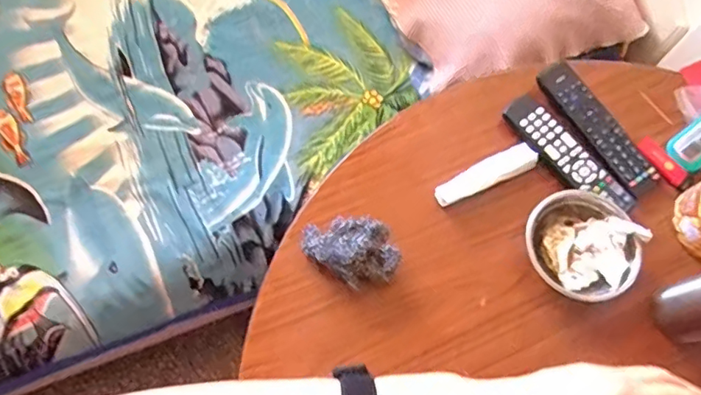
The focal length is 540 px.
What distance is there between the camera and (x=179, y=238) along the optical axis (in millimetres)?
921

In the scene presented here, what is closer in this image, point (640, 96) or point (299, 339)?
point (299, 339)

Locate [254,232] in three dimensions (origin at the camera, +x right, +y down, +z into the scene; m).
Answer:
(-0.164, 0.060, 0.930)

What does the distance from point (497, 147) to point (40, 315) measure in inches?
30.11

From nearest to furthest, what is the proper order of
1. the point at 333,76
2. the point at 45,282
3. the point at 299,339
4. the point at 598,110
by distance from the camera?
the point at 299,339, the point at 598,110, the point at 45,282, the point at 333,76

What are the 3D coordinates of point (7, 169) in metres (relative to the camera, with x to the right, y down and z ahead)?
(-0.583, -0.048, 0.926)

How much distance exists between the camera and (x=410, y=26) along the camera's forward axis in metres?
0.971

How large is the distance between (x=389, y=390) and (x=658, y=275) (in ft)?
1.423

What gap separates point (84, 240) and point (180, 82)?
32.7cm

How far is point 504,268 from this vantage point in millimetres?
629

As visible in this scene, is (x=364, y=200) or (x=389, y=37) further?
(x=389, y=37)

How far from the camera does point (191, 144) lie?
0.968 m

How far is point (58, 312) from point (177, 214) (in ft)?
0.812

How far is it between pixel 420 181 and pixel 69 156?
641mm

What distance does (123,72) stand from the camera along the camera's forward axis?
99.4cm

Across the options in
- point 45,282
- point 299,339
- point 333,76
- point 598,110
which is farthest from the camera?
point 333,76

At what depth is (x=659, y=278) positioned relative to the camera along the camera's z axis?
2.007ft

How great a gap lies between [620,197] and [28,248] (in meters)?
0.898

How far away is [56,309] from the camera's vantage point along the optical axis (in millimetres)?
897

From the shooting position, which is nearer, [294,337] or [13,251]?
[294,337]

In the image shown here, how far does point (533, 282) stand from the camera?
2.033 ft

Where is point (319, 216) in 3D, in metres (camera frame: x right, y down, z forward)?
(-0.036, 0.022, 0.643)

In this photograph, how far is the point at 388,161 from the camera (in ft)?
2.197
